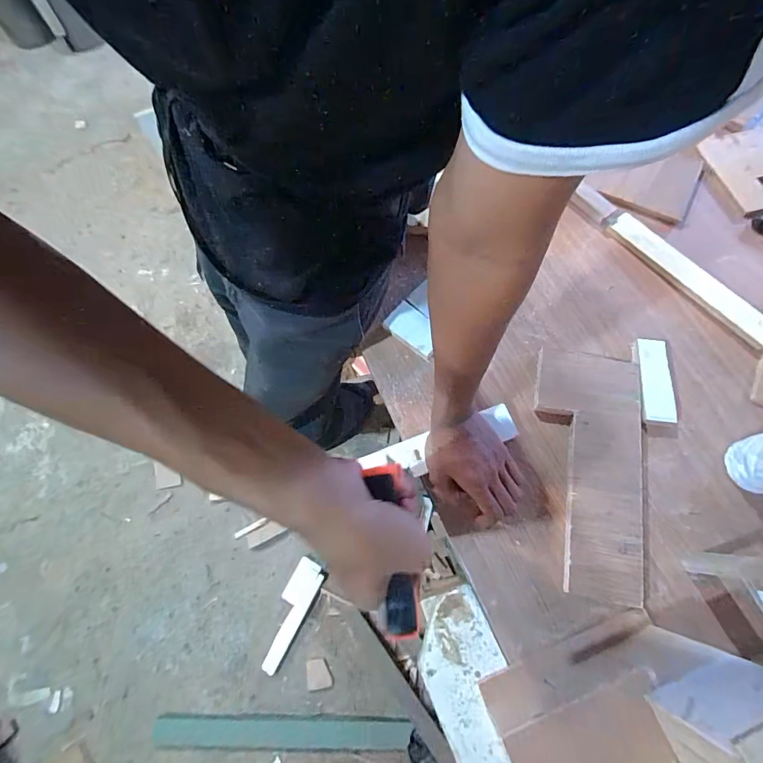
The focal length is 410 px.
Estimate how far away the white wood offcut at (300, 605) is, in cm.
110.0
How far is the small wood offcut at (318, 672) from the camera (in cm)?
107.3
